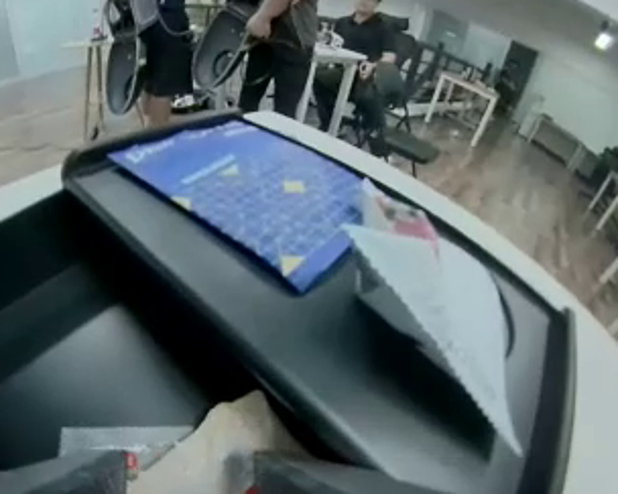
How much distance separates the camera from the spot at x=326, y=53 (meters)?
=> 1.768
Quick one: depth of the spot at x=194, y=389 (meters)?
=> 0.126
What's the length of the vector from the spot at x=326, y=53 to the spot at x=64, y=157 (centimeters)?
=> 179.8
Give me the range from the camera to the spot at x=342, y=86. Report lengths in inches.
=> 86.0
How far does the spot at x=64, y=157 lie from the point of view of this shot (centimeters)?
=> 163.8
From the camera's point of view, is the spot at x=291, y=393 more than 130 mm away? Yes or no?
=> No
